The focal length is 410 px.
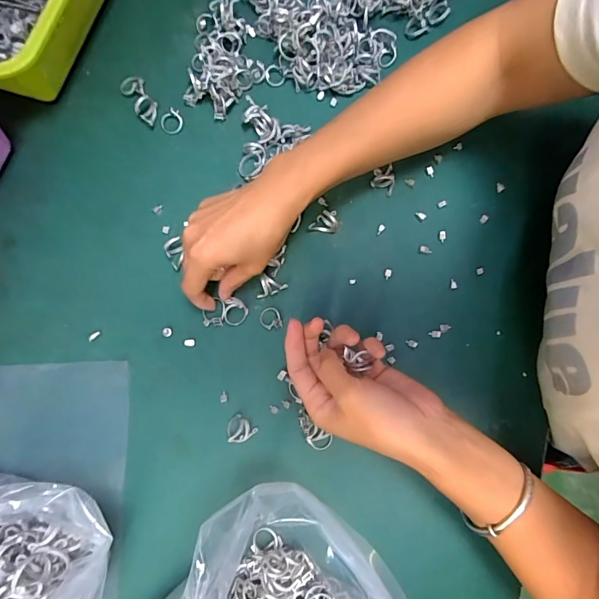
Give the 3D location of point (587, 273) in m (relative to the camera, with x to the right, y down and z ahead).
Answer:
(0.173, -0.015, 0.231)

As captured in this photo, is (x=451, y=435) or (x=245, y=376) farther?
(x=245, y=376)

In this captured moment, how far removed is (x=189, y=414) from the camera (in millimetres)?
366

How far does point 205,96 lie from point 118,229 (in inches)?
6.38

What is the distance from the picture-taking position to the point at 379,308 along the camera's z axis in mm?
375

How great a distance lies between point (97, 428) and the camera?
37.4 cm

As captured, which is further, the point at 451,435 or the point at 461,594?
the point at 461,594

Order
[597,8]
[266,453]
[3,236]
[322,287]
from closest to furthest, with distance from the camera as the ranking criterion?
[597,8]
[266,453]
[322,287]
[3,236]

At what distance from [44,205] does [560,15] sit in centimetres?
45.5

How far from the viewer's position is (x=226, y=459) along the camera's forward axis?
349 mm

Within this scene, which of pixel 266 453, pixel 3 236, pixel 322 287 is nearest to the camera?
pixel 266 453

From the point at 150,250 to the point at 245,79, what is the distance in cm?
20.1

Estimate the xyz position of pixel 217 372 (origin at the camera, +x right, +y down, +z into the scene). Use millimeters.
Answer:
(-72, 67, 372)

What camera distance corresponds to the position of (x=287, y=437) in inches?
13.83

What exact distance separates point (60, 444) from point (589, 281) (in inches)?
17.04

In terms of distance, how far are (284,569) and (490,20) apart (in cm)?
43.8

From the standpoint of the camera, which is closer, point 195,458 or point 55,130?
point 195,458

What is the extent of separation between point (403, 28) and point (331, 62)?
0.095m

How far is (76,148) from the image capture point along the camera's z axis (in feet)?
1.448

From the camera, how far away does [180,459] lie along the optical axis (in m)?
0.356

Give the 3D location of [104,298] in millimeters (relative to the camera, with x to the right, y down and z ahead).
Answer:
(-177, 0, 394)

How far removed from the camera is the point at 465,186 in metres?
0.396

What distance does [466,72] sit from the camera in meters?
0.303
